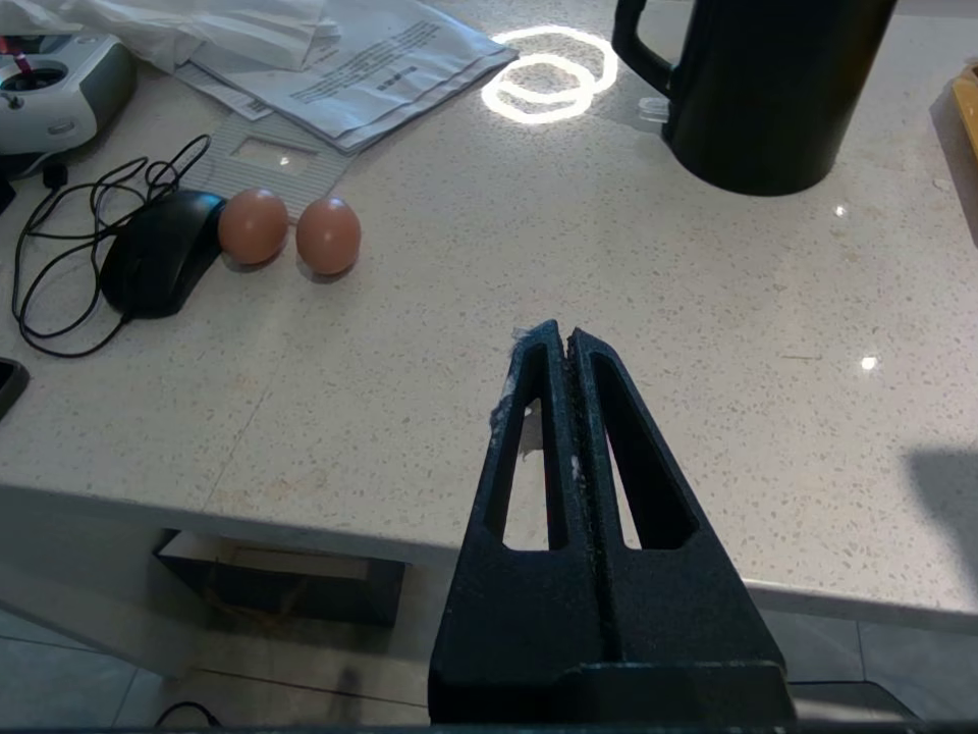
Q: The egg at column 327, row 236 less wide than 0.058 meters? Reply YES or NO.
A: YES
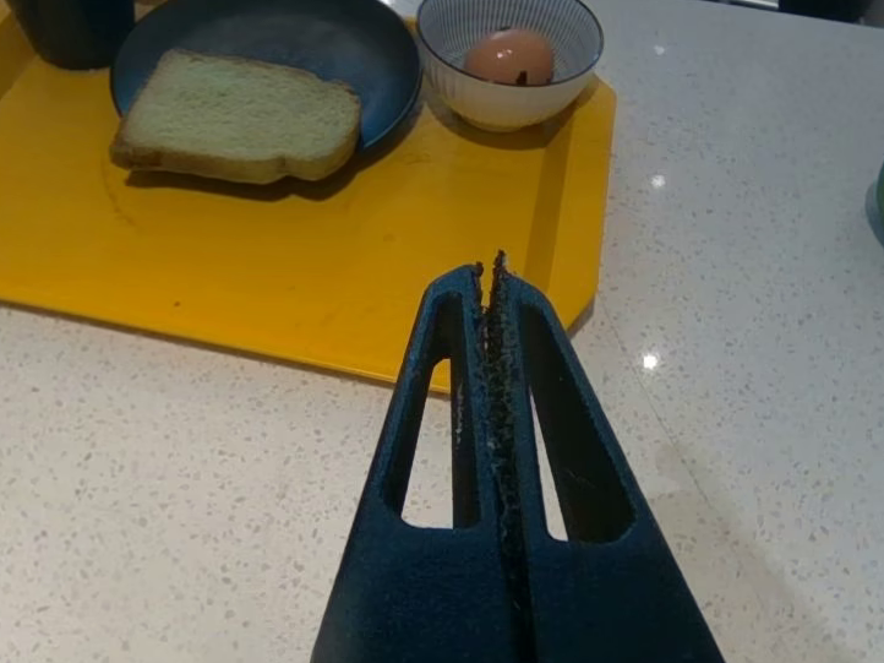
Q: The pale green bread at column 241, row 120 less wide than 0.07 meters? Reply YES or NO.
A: NO
